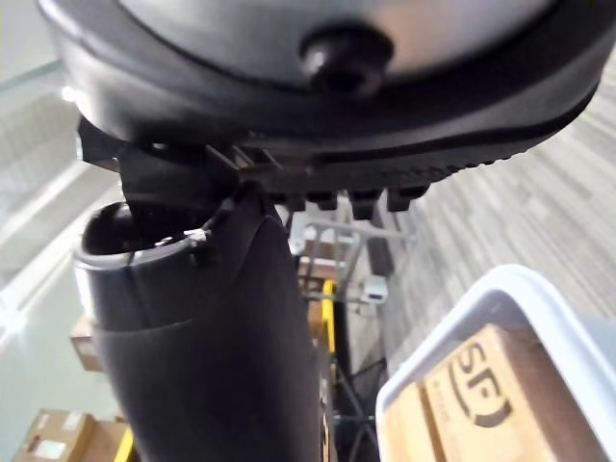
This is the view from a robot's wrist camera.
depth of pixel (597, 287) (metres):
0.65
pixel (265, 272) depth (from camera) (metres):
0.06
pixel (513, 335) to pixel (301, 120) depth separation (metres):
0.21
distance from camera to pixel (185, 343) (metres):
0.05
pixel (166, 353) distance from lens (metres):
0.05
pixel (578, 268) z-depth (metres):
0.69
